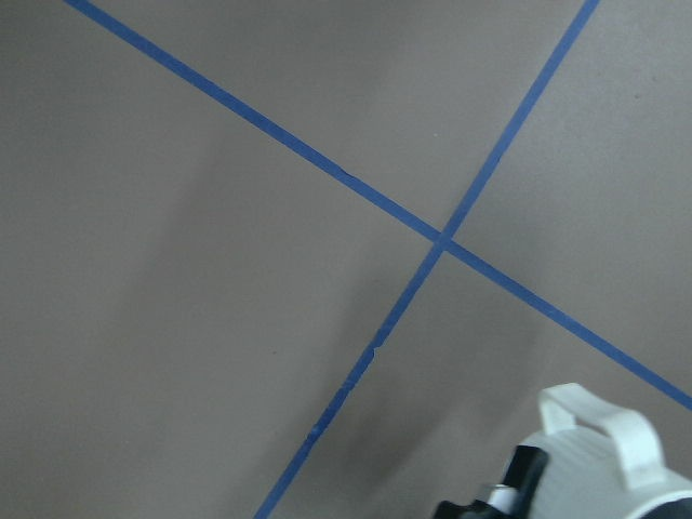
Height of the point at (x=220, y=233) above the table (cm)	0
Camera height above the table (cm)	40
